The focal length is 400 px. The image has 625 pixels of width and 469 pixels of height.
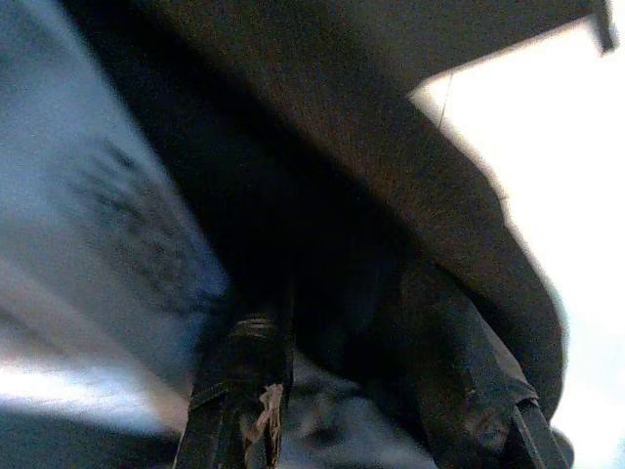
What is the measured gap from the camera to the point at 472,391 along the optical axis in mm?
62
